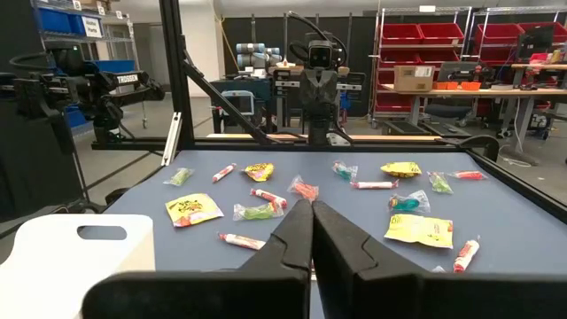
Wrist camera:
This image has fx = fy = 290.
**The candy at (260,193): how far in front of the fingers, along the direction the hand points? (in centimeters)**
Roughly 36.7 centimeters.

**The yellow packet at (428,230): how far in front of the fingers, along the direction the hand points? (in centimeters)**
Roughly 24.2 centimeters.

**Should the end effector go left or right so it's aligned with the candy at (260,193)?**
Left.

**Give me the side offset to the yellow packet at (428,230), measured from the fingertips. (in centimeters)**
Right: 18.6 centimeters.

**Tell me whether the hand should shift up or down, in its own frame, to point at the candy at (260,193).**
Down.

